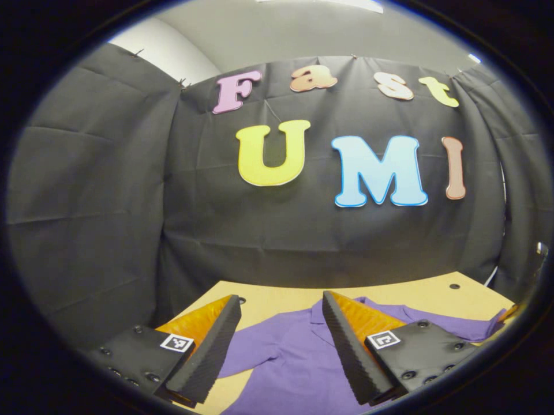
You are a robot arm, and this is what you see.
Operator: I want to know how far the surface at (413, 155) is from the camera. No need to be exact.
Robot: roughly 24 in
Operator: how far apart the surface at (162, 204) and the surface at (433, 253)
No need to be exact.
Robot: roughly 61 in
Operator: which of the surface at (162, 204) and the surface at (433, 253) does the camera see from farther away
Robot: the surface at (162, 204)
